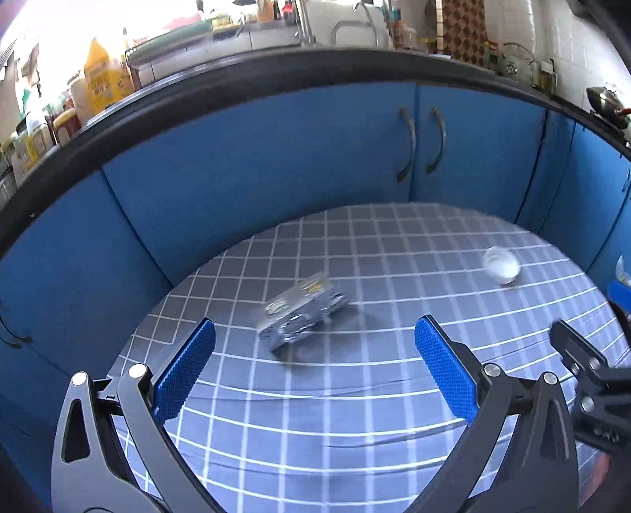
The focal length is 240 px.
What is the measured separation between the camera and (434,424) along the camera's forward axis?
0.11m

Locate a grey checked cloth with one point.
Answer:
[355,395]

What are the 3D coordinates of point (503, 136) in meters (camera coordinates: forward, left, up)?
(0.374, -0.422, 0.265)

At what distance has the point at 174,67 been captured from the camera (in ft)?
1.43

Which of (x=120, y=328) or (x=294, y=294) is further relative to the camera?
(x=120, y=328)

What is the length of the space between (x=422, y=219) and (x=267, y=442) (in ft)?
0.82

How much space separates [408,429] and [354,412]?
3.7 cm

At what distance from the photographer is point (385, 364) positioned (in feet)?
0.48

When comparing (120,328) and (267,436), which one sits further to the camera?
(120,328)

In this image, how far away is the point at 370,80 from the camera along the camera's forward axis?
209 millimetres

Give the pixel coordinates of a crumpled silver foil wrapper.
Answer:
[302,312]

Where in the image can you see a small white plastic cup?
(502, 265)

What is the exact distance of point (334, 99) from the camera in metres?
0.21

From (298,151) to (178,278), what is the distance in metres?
0.20

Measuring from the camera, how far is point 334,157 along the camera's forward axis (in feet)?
0.83

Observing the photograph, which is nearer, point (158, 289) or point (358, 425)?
point (358, 425)

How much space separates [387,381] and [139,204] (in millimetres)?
257

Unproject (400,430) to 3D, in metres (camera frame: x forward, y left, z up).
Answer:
(0.113, -0.052, -0.107)

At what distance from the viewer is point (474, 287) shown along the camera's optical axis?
0.583 ft

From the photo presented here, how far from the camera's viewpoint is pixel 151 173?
6.94 inches
